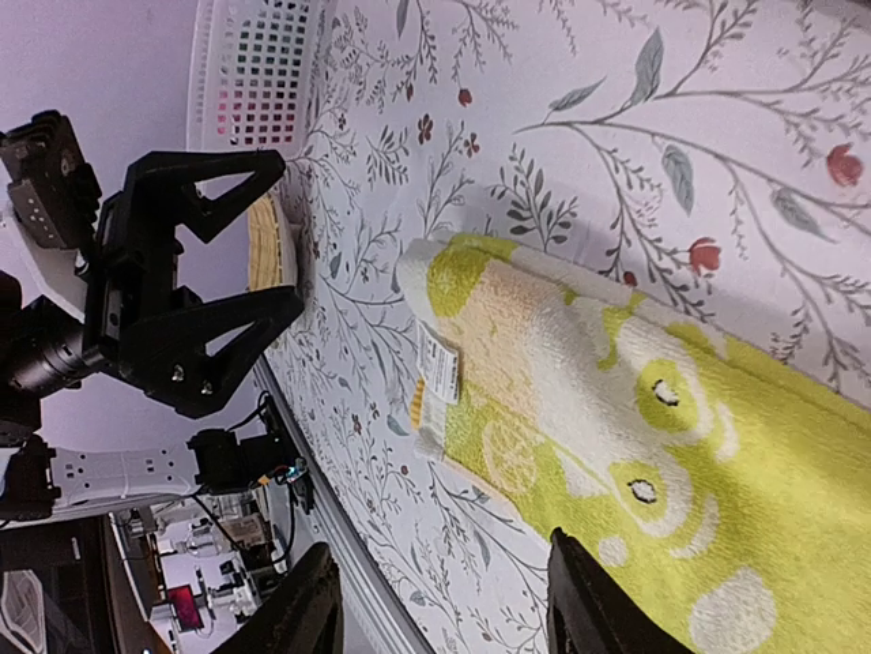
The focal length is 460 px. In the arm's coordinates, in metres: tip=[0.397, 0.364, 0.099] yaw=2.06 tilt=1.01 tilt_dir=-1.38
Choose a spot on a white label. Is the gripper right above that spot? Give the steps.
White label: at (437, 360)
Spot straight below the gripper: (626, 469)
Gap right in the image: about -0.107 m
Gap up in the image: about 0.012 m
Image right, in the arm's axes = (cos(yaw), sin(yaw)) = (cos(2.06), sin(2.06)) = (-0.470, 0.883)
Image up, in the arm's axes = (-sin(yaw), cos(yaw)) = (-0.883, -0.470)
Move = gap right * image right + gap up * image up = -0.107 * (-0.470, 0.883) + 0.012 * (-0.883, -0.470) = (0.040, -0.100) m
Target = tip + move = (0.397, 0.364) + (0.040, -0.100) = (0.437, 0.264) m
Length of the move = sqrt(0.040^2 + (-0.100)^2) = 0.108 m
Lined up (within 0.02 m)? 0.108 >= 0.02, so no
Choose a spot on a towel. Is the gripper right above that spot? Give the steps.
Towel: at (702, 466)
Spot straight below the gripper: (626, 469)
Gap right in the image: about 0.020 m
Gap up in the image: about 0.004 m
Image right, in the arm's axes = (cos(yaw), sin(yaw)) = (cos(2.06), sin(2.06)) = (-0.470, 0.883)
Image up, in the arm's axes = (-sin(yaw), cos(yaw)) = (-0.883, -0.470)
Move = gap right * image right + gap up * image up = 0.020 * (-0.470, 0.883) + 0.004 * (-0.883, -0.470) = (-0.013, 0.016) m
Target = tip + move = (0.397, 0.364) + (-0.013, 0.016) = (0.384, 0.380) m
Length of the move = sqrt((-0.013)^2 + 0.016^2) = 0.021 m
Lined up (within 0.02 m)? 0.021 >= 0.02, so no
